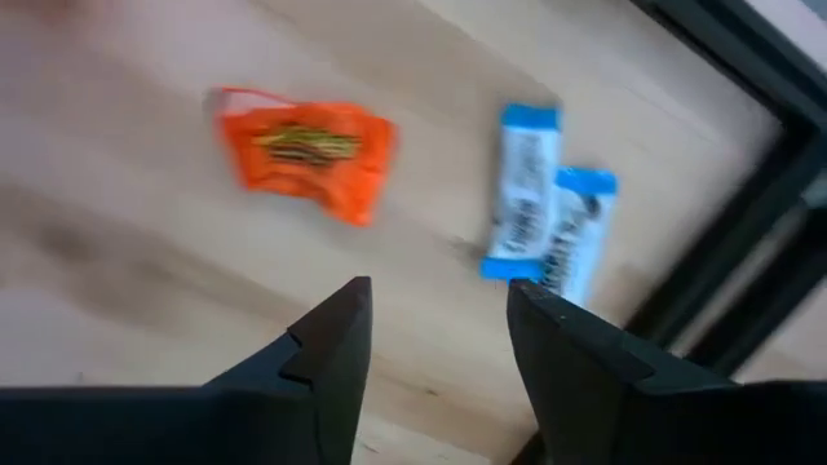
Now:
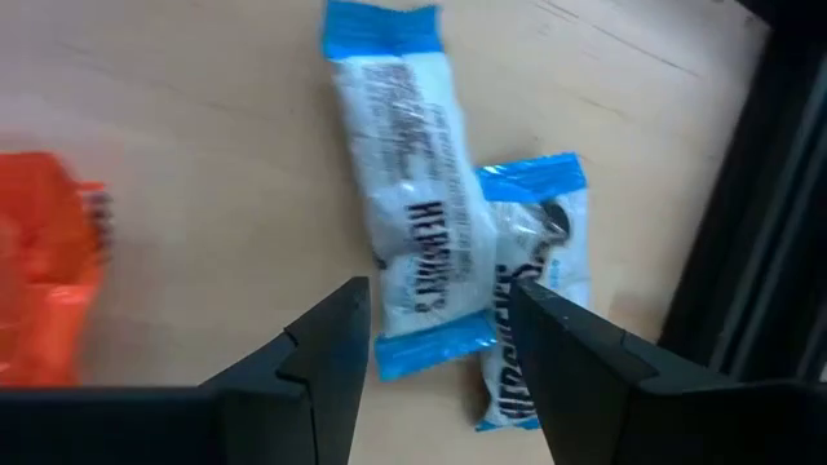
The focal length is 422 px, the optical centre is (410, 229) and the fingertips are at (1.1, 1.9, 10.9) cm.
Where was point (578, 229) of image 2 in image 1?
[603, 215]
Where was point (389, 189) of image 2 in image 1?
[513, 190]
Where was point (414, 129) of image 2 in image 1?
[533, 165]
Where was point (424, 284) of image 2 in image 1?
[515, 237]
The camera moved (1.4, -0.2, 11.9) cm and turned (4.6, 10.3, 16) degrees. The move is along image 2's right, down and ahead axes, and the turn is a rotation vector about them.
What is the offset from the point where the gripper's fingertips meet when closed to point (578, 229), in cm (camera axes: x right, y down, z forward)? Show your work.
Same point in image 1: (603, 215)
Lens distortion: too large to triangulate
Depth ~ 11.4 cm
Right of the camera = (x - centre x) * depth / focal length = (578 - 410) * 11.4 / 422 = 4.5 cm
Down from the camera = (y - centre y) * depth / focal length = (229 - 229) * 11.4 / 422 = 0.0 cm
Offset = (right, down, depth) - fingertips = (4.5, 0.0, 11.4) - (1.1, 1.9, 10.9) = (3.4, -1.9, 0.5) cm
Would closing now pinch that exact spot? maybe
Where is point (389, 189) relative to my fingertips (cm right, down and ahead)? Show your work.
Same point in image 1: (513, 190)
Lens distortion: small, but there's too little parallax to triangulate reliably
Depth ~ 9.8 cm
Right of the camera = (x - centre x) * depth / focal length = (389 - 410) * 9.8 / 422 = -0.5 cm
Down from the camera = (y - centre y) * depth / focal length = (189 - 229) * 9.8 / 422 = -0.9 cm
Offset = (right, down, depth) - fingertips = (-0.5, -0.9, 9.8) - (1.1, 1.9, 10.9) = (-1.6, -2.8, -1.1) cm
Would closing now pinch that exact spot? no
